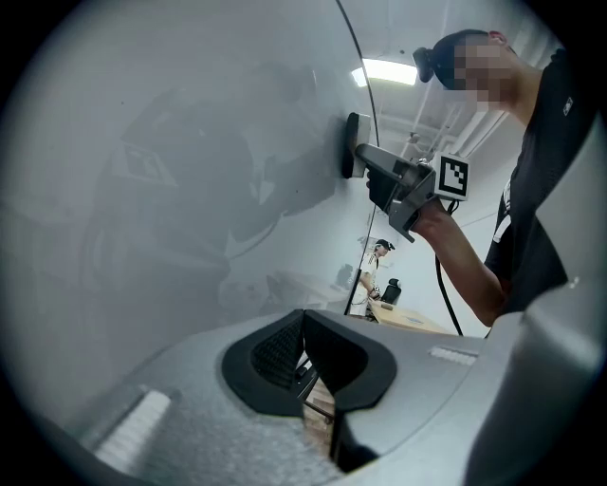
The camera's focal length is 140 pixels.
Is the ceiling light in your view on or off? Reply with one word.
On
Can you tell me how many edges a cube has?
A cube has 12 edges.
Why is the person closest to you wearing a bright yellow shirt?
Their shirt is black, not yellow.
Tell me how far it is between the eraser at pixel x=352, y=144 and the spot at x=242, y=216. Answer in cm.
21.0
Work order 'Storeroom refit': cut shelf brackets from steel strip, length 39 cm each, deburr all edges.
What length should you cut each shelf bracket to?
Each shelf bracket should be cut to 39 cm.
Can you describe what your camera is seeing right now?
A person with a head-mounted device uses a hand-held gripper to press a dark and light block against a large, glossy pale surface, with another person in the background and black gripper jaws in the foreground.
